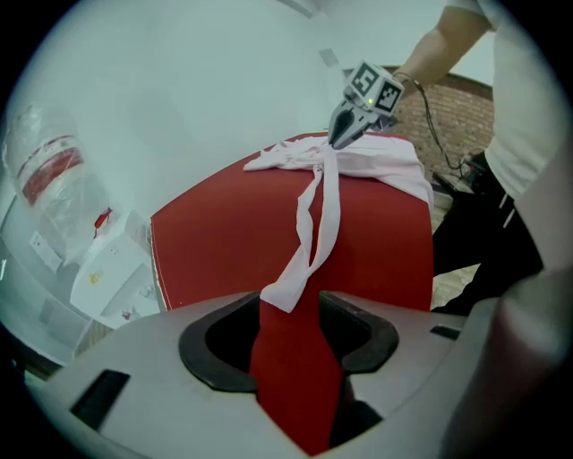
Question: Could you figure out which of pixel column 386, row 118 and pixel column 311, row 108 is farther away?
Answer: pixel column 311, row 108

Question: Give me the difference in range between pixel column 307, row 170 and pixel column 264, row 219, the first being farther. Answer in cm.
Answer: about 11.9 cm

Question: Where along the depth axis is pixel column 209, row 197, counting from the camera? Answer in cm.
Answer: about 36.7 cm

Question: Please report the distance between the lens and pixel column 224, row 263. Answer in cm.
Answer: about 17.2 cm

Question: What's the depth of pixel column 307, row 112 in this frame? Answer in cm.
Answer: about 95.7 cm

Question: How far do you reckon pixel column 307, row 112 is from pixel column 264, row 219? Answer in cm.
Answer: about 123.5 cm

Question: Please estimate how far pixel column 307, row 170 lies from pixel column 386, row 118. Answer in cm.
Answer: about 22.0 cm

